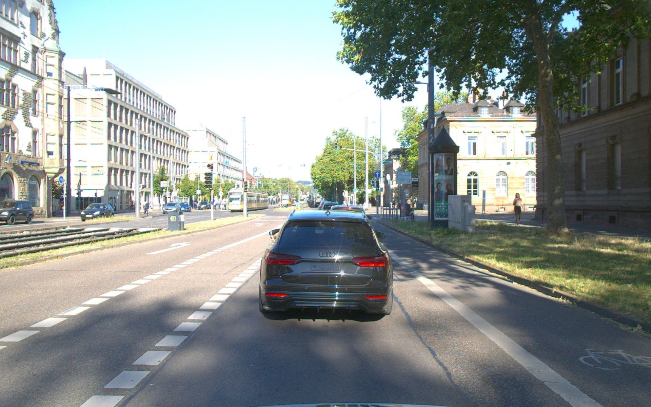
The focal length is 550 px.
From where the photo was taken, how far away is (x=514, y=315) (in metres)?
7.72

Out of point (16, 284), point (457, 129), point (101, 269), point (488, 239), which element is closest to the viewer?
point (16, 284)

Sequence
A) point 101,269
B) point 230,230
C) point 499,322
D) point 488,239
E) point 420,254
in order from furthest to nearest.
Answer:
point 230,230, point 488,239, point 420,254, point 101,269, point 499,322

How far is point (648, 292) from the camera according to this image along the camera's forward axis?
330 inches

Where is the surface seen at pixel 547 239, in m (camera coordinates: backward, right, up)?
(-18.04, 7.15, -1.25)

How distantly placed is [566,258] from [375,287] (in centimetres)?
824

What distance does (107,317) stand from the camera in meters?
7.37

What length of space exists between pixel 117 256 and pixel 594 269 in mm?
11960

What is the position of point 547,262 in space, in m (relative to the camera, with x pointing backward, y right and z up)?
(-12.98, 5.14, -1.39)

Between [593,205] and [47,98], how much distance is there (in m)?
47.7

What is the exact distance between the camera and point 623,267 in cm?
1082

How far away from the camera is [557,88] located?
22.2 meters

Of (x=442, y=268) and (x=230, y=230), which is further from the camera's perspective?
(x=230, y=230)

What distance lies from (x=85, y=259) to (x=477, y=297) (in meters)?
10.3

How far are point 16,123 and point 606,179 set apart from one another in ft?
149

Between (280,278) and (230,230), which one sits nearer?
(280,278)

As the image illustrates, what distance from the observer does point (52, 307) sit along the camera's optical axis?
7864 millimetres

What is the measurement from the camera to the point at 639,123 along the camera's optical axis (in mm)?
24191

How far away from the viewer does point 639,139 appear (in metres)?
24.2

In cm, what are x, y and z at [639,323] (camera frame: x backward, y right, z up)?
(-704, 397, -151)

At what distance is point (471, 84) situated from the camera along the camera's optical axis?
2569 cm

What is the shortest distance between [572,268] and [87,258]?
1190cm
